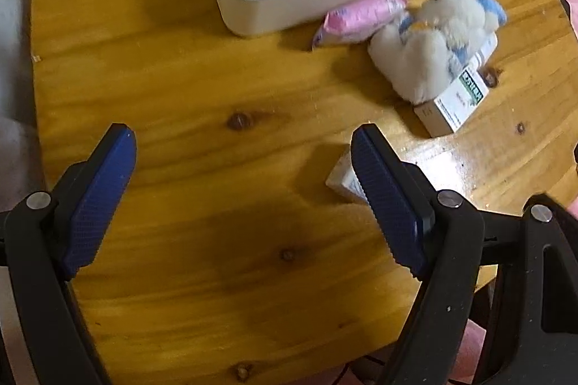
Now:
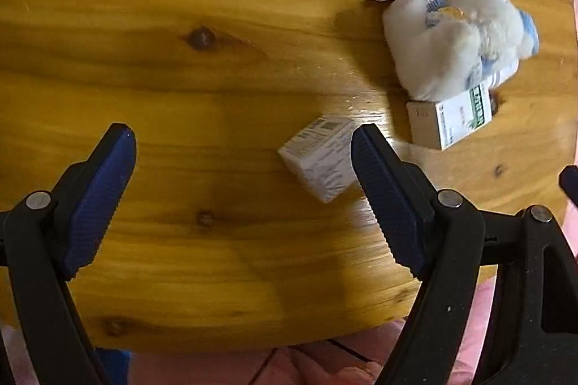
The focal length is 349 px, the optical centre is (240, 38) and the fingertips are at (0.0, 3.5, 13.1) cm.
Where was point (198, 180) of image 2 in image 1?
[272, 226]
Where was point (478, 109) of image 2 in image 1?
[472, 88]
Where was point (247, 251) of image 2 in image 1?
[331, 270]
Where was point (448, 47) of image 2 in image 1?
[419, 56]
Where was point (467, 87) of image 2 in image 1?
[454, 76]
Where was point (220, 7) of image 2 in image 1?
[244, 92]
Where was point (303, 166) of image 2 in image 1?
[347, 186]
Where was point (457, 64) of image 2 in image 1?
[433, 65]
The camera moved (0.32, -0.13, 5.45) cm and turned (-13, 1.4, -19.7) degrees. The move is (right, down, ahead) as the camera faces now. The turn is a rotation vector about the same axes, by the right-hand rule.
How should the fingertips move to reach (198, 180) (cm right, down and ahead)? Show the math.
In image 1: (272, 226)
Lens distortion: too large to triangulate
Depth ~ 18.2 cm
Right of the camera ~ -2.3 cm
Down from the camera ~ 7.9 cm
Offset = (right, down, depth) - fingertips = (-2.3, 7.9, 18.2) - (0.0, 3.5, 13.1) = (-2.3, 4.4, 5.1) cm
Would closing now pinch that exact spot? no
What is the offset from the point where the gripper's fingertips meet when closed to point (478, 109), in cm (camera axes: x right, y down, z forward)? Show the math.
In image 1: (472, 88)
Lens distortion: too large to triangulate
Depth ~ 20.2 cm
Right of the camera ~ 16.9 cm
Down from the camera ~ 5.0 cm
Offset = (right, down, depth) - fingertips = (16.9, 5.0, 20.2) - (0.0, 3.5, 13.1) = (16.9, 1.5, 7.1) cm
Would closing now pinch that exact spot? no
